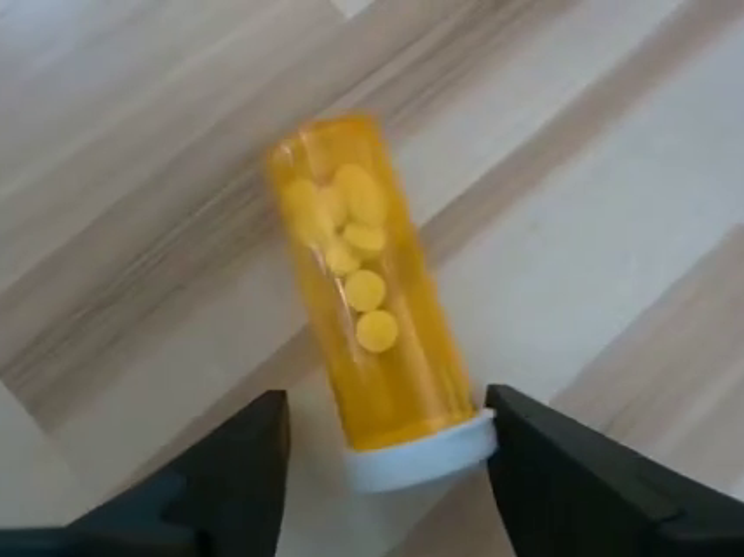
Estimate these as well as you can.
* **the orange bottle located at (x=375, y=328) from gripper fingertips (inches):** 0.9
